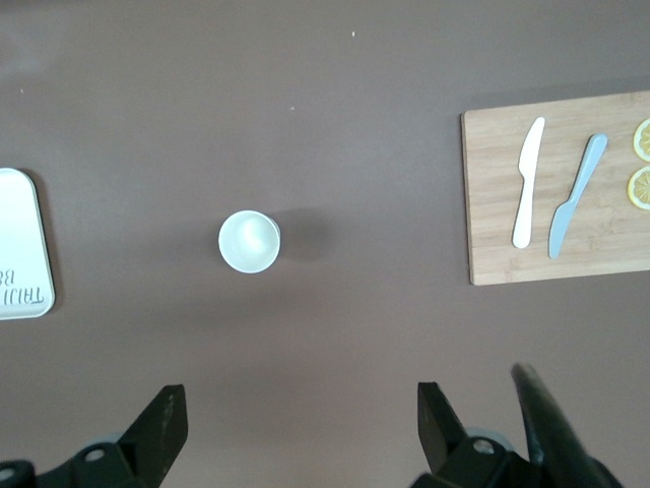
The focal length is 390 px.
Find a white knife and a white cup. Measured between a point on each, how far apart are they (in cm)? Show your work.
White knife: pixel (529, 157), depth ≈ 52.4 cm
White cup: pixel (249, 234), depth ≈ 54.0 cm
Gap across the image ≈ 39.2 cm
Depth gap = 54.0 − 52.4 = 1.6 cm
Distance = √(gap across the image² + depth gap²) = √(39.2² + 1.6²) = 39.2 cm
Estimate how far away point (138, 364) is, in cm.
60.1
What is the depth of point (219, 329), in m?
0.589
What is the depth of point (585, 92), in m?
0.523
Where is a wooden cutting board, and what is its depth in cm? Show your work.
Position in the image: (607, 234)
Edge pixels: (554, 101), (566, 277)
Size in the image = √((566 − 554)² + (277 − 101)²) = 176 px
Real size ≈ 23.9 cm
Depth = focal length × real size / size in the image = 390 × 23.9 / 176 = 53.0 cm
